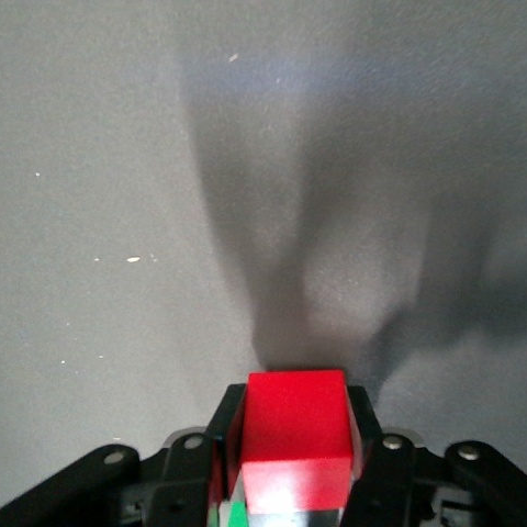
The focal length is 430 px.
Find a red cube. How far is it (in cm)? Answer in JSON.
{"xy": [295, 449], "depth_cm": 12.8}
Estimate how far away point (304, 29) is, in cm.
10.4
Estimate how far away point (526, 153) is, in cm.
11.0
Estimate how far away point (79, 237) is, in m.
0.149
